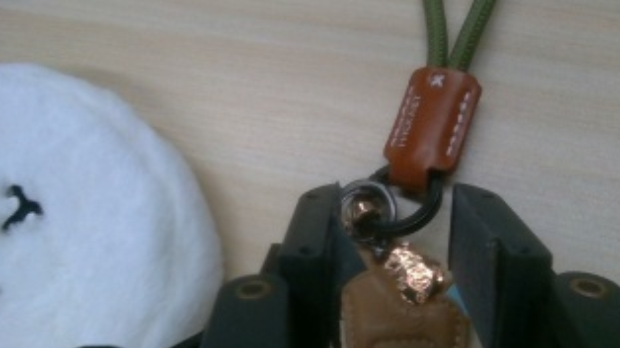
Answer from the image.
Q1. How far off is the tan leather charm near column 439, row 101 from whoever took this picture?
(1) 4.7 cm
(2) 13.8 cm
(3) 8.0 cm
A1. (2) 13.8 cm

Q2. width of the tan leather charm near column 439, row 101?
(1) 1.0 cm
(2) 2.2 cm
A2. (2) 2.2 cm

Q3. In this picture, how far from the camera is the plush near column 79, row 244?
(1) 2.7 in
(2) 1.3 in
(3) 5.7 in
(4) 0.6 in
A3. (3) 5.7 in

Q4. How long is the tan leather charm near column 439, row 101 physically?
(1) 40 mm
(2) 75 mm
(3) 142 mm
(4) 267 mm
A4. (1) 40 mm

